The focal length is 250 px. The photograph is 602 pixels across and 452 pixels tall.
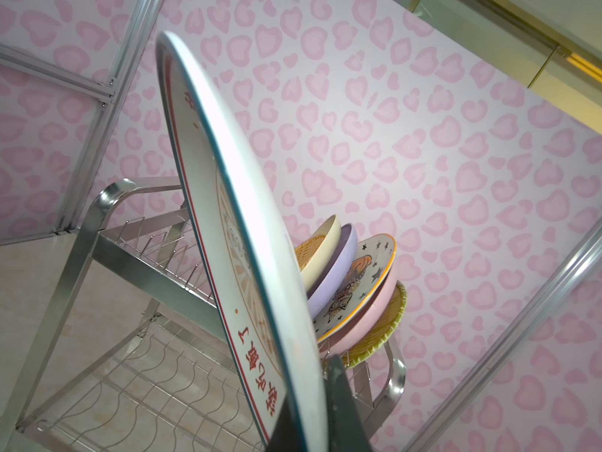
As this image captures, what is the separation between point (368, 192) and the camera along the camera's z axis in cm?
65.6

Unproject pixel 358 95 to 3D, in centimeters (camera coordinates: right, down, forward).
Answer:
(14.8, -30.9, 63.3)

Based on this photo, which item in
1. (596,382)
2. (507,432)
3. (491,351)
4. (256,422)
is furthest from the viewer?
(491,351)

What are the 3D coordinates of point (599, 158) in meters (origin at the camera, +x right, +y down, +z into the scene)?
(0.682, -0.144, 0.536)

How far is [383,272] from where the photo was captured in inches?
11.72

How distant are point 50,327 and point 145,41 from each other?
700 mm

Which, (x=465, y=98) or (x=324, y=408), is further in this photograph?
(x=465, y=98)

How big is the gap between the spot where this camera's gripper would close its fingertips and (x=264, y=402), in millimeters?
82

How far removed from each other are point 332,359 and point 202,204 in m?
0.13

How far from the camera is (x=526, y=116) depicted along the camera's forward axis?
0.56m

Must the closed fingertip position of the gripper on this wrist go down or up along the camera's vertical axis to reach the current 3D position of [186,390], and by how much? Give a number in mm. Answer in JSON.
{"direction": "down", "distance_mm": 287}

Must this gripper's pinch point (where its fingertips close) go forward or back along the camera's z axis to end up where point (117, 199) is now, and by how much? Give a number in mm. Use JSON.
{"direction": "forward", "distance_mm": 197}

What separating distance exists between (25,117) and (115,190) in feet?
1.81

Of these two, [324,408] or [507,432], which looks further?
[507,432]

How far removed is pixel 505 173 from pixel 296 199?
521 millimetres

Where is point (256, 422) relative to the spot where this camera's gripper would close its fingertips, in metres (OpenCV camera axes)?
(-0.032, 0.066, 0.068)

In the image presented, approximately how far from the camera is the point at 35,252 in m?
0.67

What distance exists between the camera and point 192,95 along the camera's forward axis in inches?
2.91

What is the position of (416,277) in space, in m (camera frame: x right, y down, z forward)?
(0.309, 0.129, 0.653)

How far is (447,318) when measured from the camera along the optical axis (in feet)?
2.12

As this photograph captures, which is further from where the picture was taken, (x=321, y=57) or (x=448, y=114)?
(x=321, y=57)

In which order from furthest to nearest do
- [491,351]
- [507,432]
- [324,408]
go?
1. [491,351]
2. [507,432]
3. [324,408]

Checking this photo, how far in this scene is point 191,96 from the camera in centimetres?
7.5

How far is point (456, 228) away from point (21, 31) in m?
1.01

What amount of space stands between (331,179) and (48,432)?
67.8 cm

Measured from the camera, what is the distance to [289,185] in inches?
27.24

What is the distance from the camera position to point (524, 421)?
50.2cm
